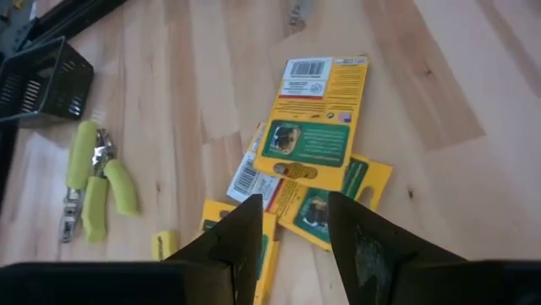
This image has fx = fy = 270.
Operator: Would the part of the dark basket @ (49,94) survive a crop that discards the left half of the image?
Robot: No
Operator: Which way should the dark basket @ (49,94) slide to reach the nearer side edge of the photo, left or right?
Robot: Left
